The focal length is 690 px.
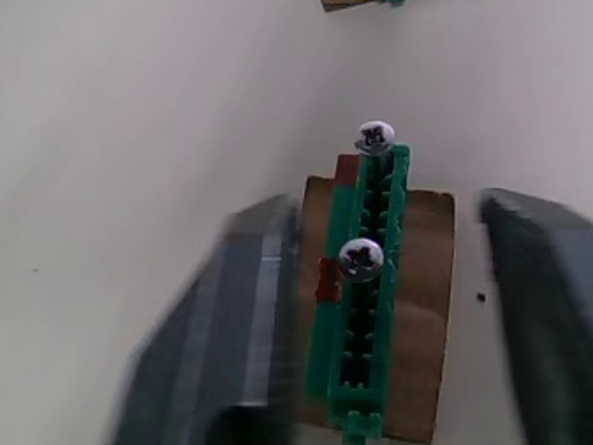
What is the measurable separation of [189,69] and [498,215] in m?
0.070

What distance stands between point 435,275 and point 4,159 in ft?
0.279

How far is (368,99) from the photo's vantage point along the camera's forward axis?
132 mm

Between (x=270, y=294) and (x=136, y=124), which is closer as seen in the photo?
(x=270, y=294)

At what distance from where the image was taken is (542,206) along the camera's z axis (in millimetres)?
98

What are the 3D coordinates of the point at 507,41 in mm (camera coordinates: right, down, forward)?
(42, -36, 133)

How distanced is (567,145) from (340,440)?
0.212 ft

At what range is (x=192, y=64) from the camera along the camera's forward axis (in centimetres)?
13.9

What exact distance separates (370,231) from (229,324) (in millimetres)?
30

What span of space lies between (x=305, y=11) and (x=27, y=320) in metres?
0.080

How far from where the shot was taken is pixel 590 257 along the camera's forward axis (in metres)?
0.079

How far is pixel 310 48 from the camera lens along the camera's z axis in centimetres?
13.8

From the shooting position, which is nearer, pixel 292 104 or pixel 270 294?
pixel 270 294

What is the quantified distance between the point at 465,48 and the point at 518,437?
0.073m

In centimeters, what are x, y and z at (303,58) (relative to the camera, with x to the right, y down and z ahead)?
(0.1, -3.3, 13.7)

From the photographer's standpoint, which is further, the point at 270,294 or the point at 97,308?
the point at 97,308

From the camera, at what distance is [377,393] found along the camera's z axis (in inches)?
3.42

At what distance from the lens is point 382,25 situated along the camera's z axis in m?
0.138

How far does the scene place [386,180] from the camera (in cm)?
10.3

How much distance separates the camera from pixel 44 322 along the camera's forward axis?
119 mm

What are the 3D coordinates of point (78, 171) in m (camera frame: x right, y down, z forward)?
(-0.041, -0.010, 0.131)
